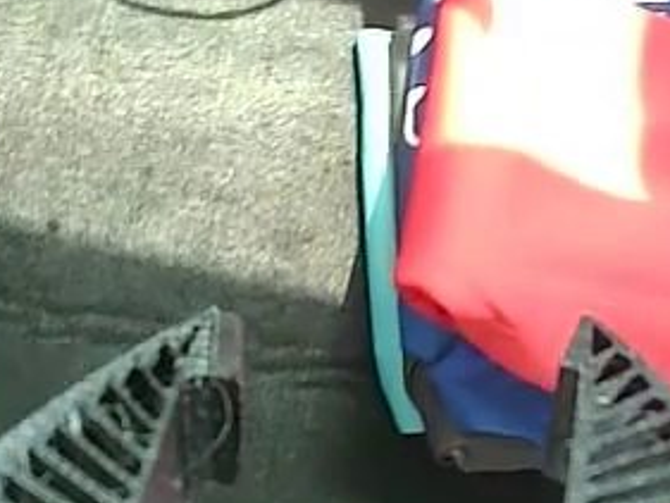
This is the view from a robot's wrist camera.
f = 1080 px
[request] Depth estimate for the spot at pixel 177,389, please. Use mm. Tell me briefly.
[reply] Maybe 121 mm.
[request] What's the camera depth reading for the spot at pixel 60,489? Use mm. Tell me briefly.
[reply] Maybe 102 mm.
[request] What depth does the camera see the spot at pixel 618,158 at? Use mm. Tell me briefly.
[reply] Depth: 319 mm.
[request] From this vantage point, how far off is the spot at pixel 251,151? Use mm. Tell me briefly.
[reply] It's roughly 381 mm from the lens.
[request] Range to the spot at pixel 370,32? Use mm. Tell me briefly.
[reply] That's 394 mm.
